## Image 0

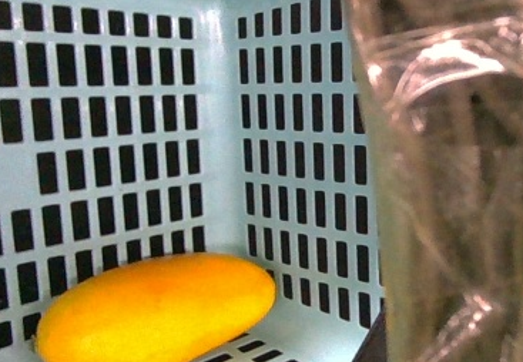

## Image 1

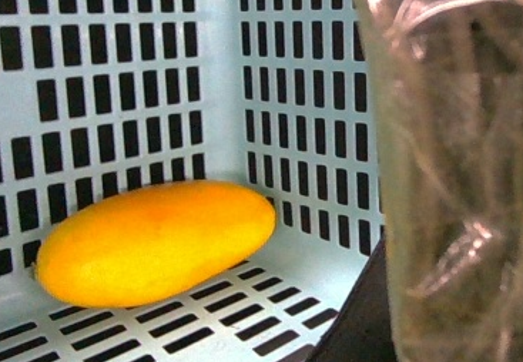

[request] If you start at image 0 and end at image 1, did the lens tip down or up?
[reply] down
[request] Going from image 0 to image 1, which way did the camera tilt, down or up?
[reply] down
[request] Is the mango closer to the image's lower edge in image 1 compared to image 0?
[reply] no
